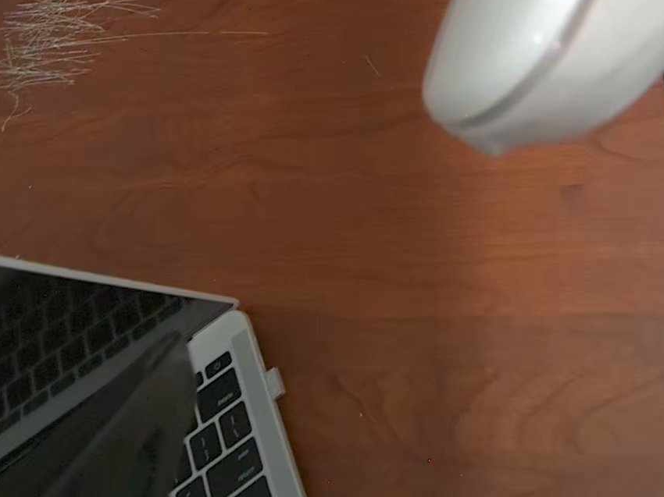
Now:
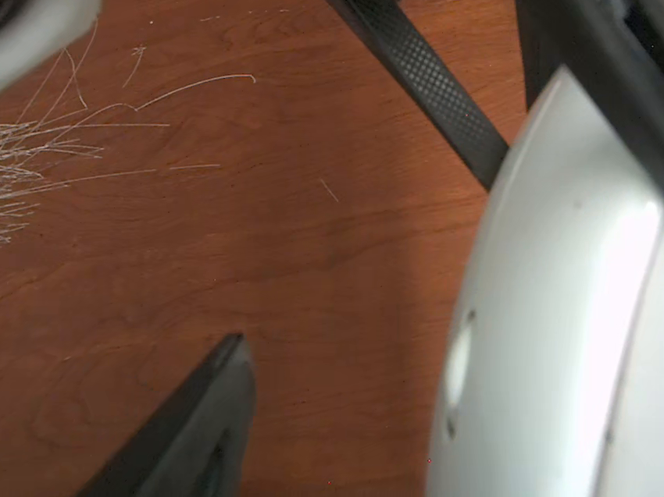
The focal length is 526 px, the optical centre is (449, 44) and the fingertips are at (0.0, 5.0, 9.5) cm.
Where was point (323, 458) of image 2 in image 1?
[352, 293]
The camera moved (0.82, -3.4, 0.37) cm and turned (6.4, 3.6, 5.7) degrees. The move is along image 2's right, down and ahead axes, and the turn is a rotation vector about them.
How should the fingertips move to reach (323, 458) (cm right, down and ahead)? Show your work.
Match in image 1: (352, 293)
Lens distortion: small, but non-square pixels can throw off triangulation
Depth ~ 29.4 cm
Right of the camera ~ -7.1 cm
Down from the camera ~ 21.7 cm
Offset = (right, down, depth) - fingertips = (-7.1, 21.7, 29.4) - (0.0, 5.0, 9.5) = (-7.1, 16.7, 19.9) cm
Between the fingers? no
